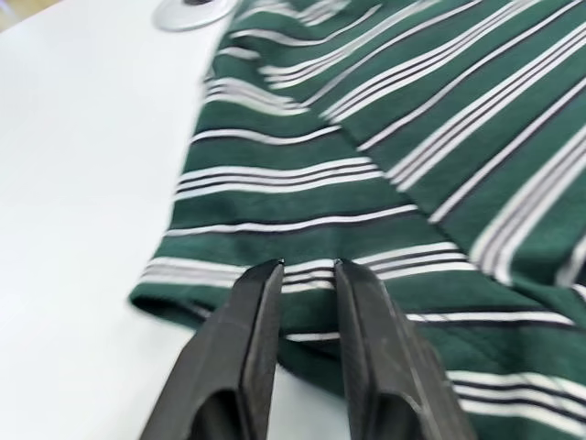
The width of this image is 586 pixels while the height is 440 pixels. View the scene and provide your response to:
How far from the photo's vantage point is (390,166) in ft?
0.370

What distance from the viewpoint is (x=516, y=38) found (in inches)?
5.35

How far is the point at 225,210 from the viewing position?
112mm

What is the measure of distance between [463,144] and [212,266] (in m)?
0.108

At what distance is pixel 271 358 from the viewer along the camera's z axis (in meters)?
0.071

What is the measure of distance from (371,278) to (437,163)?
0.061 meters

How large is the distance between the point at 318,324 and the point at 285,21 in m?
0.171

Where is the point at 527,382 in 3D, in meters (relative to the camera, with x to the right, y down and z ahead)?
(0.060, 0.037, 0.072)

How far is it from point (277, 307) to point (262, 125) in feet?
0.300

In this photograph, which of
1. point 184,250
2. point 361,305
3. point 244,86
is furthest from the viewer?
point 244,86

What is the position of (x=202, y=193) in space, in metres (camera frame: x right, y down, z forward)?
(-0.040, -0.019, 0.114)

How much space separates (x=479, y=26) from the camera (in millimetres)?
142

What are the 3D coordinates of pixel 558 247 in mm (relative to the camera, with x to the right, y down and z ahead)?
(83, 2, 88)

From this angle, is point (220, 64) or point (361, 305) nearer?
point (361, 305)

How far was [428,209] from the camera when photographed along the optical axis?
0.102 metres

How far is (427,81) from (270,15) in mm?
102

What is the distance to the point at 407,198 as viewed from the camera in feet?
0.346

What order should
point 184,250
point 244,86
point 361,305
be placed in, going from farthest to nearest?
point 244,86
point 184,250
point 361,305

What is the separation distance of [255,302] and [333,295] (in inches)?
1.41

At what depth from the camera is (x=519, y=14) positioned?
143 mm

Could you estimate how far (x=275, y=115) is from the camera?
136mm

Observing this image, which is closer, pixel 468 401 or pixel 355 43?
pixel 468 401

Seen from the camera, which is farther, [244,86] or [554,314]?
[244,86]
